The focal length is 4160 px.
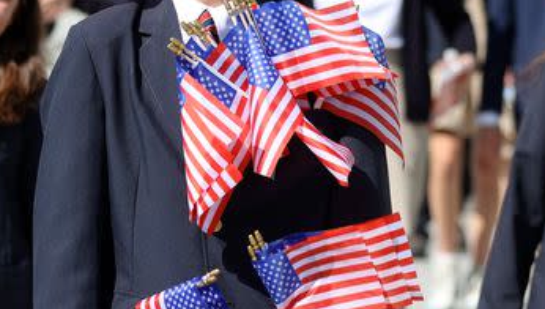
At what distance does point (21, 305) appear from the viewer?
10.3 m

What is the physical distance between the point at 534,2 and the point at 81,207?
27.6ft

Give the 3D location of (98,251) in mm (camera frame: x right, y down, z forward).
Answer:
(-294, 164, 7040)

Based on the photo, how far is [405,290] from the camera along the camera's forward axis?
23.8ft

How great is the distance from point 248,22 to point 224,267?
450 mm

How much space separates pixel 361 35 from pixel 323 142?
477 mm

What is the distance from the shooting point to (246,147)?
701cm

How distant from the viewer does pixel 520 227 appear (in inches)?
405

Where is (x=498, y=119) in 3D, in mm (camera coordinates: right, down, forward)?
(857, -134, 15769)

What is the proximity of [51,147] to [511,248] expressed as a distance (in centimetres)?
324

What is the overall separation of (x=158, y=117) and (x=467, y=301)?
9541 mm

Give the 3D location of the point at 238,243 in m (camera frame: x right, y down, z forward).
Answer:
(-0.06, 0.15, 7.08)

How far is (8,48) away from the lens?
10720 millimetres

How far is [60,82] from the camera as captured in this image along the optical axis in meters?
7.19

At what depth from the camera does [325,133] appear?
728 cm

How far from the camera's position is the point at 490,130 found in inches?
634

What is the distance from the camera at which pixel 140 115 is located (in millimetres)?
7133

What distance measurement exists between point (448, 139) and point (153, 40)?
9.98m
